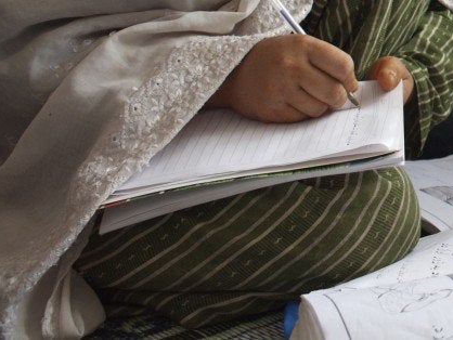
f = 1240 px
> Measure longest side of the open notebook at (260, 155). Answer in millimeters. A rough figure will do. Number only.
290
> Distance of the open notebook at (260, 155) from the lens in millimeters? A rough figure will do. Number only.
1151
